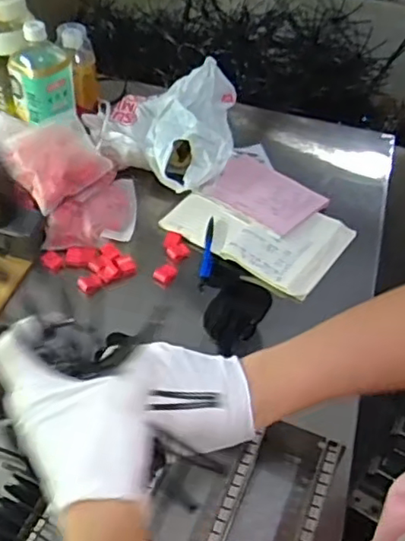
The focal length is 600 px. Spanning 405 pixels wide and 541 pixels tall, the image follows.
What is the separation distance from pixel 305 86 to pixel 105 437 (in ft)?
4.558

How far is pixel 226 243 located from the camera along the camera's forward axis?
0.872m

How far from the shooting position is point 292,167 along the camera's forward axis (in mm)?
1024

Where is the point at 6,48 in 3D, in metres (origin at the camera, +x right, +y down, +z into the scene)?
(-0.293, -0.332, 0.893)

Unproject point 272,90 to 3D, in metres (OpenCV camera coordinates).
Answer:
(0.167, -0.429, 1.446)

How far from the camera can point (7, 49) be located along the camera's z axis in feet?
2.929

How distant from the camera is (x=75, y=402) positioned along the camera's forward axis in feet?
1.103

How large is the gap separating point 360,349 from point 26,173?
0.561m

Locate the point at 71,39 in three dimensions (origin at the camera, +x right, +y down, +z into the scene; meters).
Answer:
(-0.205, -0.359, 0.934)

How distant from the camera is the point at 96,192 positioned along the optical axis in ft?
2.986

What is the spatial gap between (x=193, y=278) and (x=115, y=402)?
0.545 meters

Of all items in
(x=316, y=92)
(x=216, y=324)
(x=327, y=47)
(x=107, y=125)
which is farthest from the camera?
(x=327, y=47)

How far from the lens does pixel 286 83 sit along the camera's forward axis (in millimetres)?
1531

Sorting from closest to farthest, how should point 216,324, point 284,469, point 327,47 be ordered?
point 284,469 < point 216,324 < point 327,47

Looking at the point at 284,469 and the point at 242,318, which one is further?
the point at 242,318

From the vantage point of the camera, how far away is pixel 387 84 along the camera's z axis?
162.6cm

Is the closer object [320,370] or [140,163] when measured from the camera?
[320,370]

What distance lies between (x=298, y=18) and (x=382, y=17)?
262 mm

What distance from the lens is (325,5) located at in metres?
1.785

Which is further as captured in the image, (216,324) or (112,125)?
(112,125)

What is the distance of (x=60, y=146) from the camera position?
0.881 meters

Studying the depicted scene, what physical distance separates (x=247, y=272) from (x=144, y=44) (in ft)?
3.292

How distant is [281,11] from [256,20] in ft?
0.299
